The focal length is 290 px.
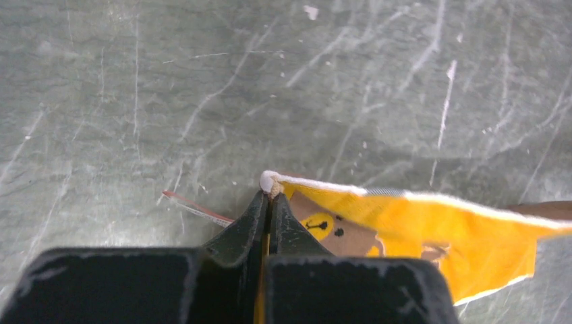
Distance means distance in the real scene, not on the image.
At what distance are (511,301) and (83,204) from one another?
55.9 cm

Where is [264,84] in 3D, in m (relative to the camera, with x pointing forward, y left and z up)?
(0.253, 0.018, 0.069)

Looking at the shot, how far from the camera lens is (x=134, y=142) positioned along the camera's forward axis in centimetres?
22.6

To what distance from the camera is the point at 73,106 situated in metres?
0.208

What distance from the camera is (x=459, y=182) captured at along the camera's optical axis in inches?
13.88

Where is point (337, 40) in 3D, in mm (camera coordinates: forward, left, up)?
(270, -49, 114)

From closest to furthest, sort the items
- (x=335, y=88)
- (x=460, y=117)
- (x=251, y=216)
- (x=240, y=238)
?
(x=240, y=238)
(x=251, y=216)
(x=335, y=88)
(x=460, y=117)

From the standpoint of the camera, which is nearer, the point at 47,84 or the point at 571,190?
the point at 47,84

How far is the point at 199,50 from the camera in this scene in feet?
0.759

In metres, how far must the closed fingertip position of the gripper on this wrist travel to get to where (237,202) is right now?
0.119

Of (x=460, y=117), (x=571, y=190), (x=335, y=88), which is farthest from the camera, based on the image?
(x=571, y=190)

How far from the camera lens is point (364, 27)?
277 millimetres

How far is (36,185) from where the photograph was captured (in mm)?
208

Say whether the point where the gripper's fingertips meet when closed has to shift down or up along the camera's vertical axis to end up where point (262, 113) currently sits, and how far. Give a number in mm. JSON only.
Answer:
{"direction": "up", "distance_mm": 62}

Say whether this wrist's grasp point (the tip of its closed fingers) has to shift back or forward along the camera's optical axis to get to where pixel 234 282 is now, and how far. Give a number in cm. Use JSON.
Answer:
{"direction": "back", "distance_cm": 10.2}

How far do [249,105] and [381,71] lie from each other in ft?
0.457

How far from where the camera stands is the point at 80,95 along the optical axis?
0.686ft

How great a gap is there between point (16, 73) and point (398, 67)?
0.317m

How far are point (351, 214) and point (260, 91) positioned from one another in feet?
0.543

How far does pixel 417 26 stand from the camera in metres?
0.298

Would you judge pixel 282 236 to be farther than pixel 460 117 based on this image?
No

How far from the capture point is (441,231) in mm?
358

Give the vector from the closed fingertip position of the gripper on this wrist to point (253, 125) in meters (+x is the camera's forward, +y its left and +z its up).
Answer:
(0.106, 0.021, 0.051)

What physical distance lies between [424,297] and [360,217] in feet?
0.996

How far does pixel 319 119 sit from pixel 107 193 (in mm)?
189

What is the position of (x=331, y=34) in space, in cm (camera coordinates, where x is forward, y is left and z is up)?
(26.7, -4.3, 11.9)

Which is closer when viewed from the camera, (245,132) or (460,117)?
(245,132)
